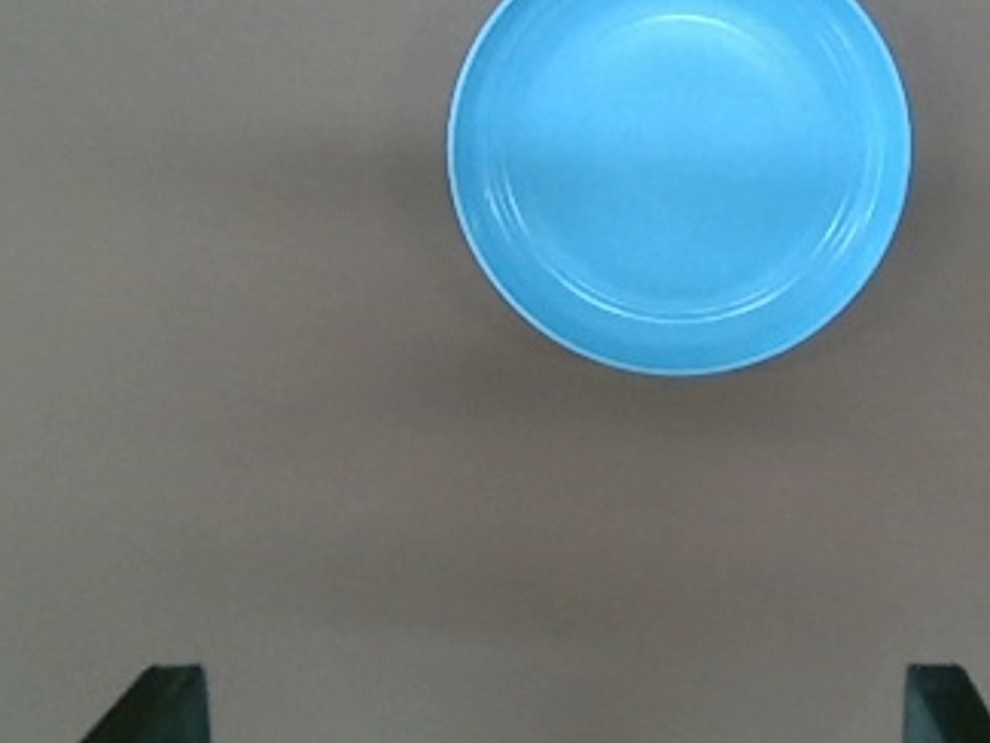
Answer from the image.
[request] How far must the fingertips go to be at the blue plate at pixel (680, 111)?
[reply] 14.8in
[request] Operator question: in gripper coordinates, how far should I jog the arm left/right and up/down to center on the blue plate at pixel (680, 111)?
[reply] right 1.2in, up 3.5in
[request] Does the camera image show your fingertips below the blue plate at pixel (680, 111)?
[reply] yes
